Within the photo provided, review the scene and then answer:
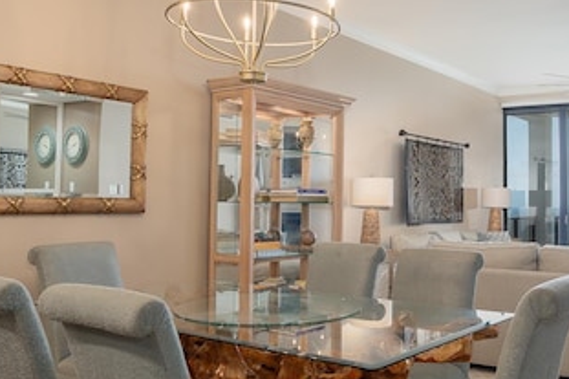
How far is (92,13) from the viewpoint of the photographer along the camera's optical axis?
3757 mm

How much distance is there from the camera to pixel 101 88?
375cm

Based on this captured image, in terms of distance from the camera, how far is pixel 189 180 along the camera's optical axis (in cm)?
422

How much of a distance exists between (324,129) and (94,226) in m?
1.77

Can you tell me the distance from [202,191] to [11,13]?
1.44 m

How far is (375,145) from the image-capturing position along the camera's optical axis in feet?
19.6

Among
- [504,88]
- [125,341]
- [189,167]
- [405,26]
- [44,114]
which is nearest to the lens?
[125,341]

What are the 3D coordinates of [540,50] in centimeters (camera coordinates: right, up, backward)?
(248, 135, -612)

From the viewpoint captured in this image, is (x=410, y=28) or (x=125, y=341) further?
(x=410, y=28)

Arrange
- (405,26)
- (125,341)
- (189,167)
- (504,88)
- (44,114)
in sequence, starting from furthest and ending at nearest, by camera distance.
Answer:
(504,88)
(405,26)
(189,167)
(44,114)
(125,341)

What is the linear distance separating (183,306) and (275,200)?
1621mm

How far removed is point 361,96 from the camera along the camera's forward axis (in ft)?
18.8

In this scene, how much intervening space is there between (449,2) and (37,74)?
2.90 m

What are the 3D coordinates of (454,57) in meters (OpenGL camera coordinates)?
(1.75, 1.36, -6.61)

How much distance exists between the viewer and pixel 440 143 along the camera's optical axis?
22.4 ft

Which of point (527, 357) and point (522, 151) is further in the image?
point (522, 151)

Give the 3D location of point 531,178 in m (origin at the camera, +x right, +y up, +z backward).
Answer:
(3.29, 0.15, -8.41)

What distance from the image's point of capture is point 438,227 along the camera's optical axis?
6886mm

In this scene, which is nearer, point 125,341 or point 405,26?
point 125,341

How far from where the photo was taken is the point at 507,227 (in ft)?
26.8

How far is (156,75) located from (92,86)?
45 cm

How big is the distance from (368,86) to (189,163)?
222 centimetres

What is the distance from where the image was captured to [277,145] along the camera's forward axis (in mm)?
4390
